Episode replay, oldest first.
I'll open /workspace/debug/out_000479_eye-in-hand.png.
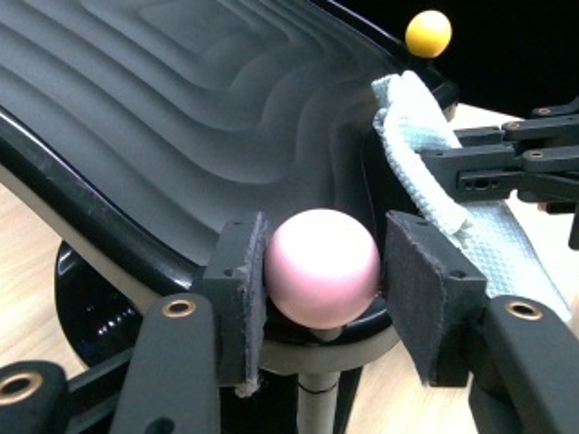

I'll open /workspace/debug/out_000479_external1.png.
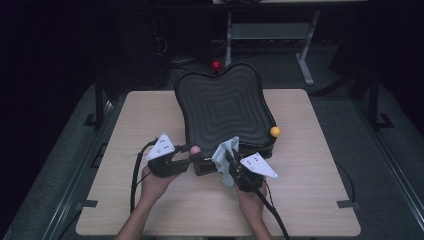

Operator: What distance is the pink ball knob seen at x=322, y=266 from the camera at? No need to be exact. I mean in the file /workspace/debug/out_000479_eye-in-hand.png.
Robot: 92 millimetres
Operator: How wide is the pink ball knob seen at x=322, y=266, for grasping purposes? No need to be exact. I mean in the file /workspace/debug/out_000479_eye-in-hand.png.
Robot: 29 millimetres
